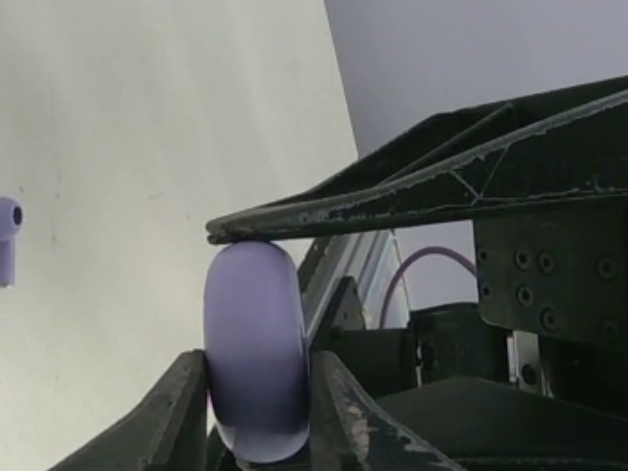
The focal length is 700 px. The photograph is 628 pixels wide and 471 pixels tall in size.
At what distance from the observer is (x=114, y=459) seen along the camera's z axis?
0.09 meters

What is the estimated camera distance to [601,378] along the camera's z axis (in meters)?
0.18

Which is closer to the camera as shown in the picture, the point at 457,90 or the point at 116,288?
the point at 116,288

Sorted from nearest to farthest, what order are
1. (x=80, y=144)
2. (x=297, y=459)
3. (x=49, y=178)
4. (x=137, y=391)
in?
1. (x=297, y=459)
2. (x=49, y=178)
3. (x=80, y=144)
4. (x=137, y=391)

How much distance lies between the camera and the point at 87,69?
0.31 meters

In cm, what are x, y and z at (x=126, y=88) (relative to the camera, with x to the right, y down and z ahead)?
(-9.1, -7.1, 33.9)

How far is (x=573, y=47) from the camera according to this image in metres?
0.70

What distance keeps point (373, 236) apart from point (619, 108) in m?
0.61

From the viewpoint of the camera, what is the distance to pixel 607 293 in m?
0.16

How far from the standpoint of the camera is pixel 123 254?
0.32 meters

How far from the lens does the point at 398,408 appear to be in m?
0.18

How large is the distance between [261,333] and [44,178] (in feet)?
0.56

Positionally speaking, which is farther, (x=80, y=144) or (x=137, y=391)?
(x=137, y=391)

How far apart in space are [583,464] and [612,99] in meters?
0.07

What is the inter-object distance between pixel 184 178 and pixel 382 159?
0.22 m

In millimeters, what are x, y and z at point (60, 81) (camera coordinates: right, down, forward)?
(-106, -64, 290)

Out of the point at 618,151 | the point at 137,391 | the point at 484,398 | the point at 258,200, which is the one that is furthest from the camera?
the point at 258,200

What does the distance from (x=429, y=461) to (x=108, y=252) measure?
24.6 cm

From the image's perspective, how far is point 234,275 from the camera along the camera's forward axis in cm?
14.3

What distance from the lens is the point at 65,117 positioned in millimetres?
292

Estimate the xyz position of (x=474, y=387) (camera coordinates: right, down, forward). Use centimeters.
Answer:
(4.3, 4.1, 18.9)

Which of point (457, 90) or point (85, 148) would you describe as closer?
point (85, 148)

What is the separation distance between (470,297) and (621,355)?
70.1cm
